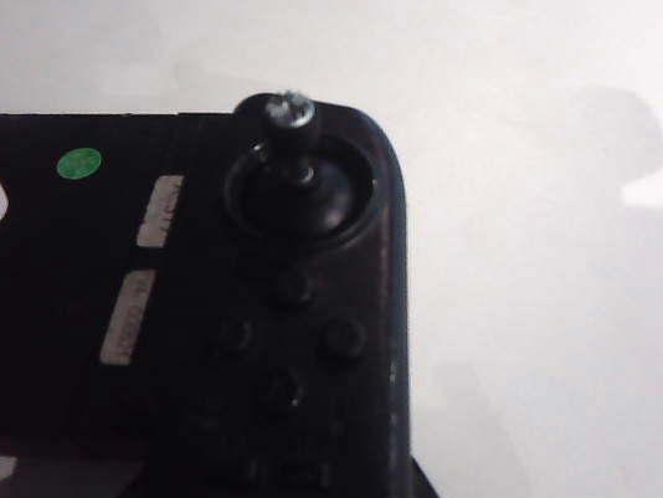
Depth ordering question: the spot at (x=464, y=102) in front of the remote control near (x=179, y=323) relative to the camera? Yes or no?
No
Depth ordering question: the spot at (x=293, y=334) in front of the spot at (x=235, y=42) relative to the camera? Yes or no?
Yes
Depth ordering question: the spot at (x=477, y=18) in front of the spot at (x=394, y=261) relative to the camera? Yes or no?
No
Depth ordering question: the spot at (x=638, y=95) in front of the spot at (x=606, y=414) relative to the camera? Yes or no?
No
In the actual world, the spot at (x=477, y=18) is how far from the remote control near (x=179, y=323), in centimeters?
14.3 cm
